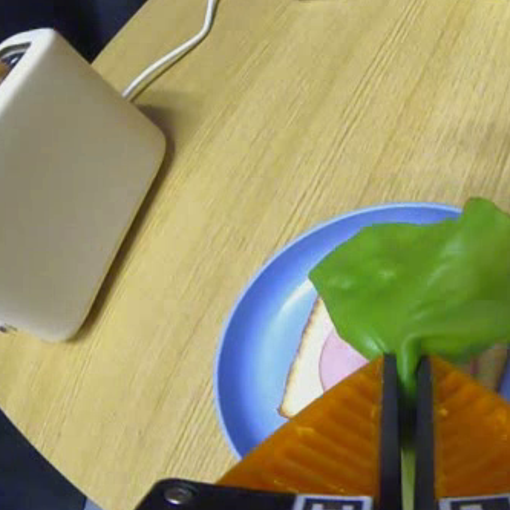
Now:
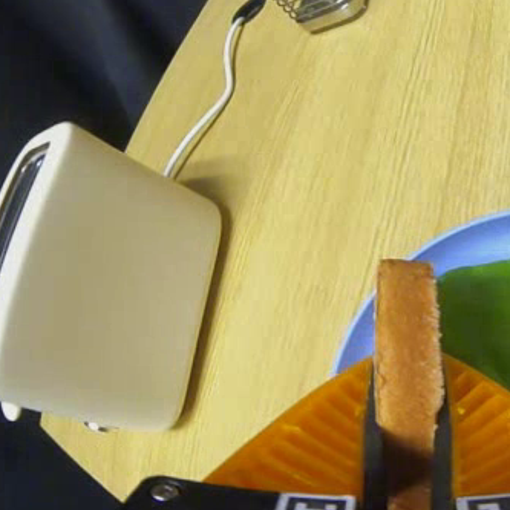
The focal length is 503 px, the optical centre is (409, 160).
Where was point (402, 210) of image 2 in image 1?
[331, 179]
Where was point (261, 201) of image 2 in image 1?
[206, 141]
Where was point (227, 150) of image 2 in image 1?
[187, 86]
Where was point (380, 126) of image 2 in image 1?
[331, 101]
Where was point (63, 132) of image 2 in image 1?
[45, 37]
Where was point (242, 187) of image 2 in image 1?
[192, 124]
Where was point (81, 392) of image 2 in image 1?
out of view
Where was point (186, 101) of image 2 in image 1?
[160, 31]
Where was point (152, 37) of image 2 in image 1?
out of view
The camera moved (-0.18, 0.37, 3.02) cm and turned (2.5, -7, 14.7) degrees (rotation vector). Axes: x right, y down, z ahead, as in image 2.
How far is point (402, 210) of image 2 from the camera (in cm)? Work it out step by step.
In image 1: (331, 179)
Lens distortion: too large to triangulate
Depth ≈ 32.0 cm
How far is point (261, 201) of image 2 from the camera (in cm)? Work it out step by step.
In image 1: (206, 141)
Lens distortion: too large to triangulate
Depth ≈ 38.9 cm
